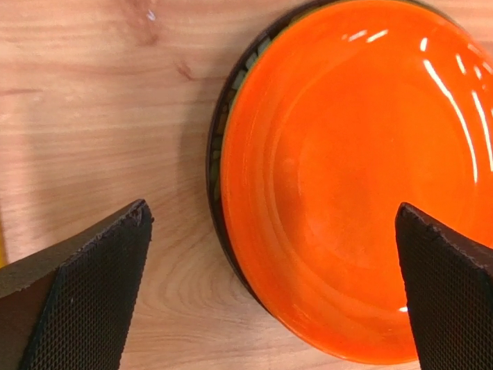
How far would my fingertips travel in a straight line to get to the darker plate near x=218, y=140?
~40 millimeters
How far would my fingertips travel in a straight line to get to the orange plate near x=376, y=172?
~78 millimeters
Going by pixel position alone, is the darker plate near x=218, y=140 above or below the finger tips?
above
